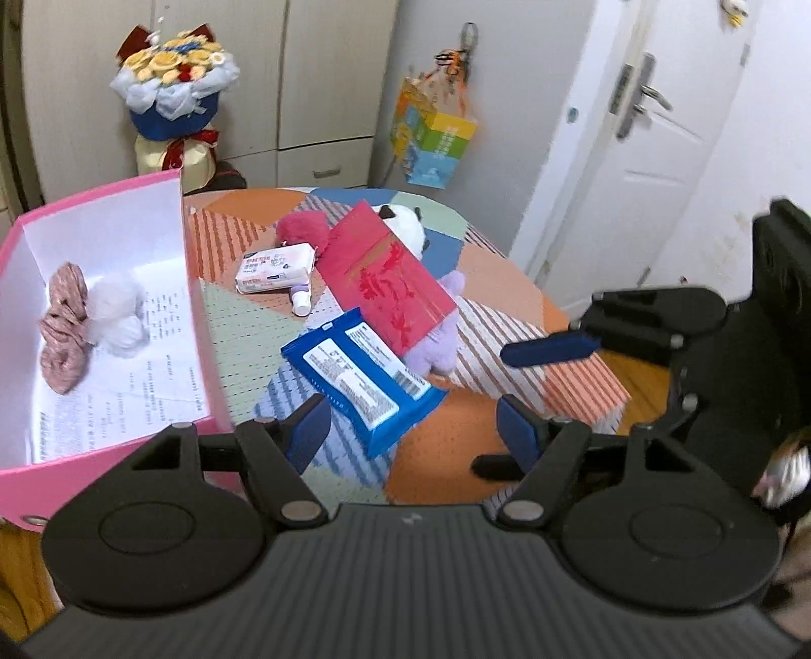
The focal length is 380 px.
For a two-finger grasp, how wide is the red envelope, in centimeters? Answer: 8.5 cm
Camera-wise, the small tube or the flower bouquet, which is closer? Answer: the small tube
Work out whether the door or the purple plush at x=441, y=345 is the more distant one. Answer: the door
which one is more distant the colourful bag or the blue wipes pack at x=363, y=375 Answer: the colourful bag
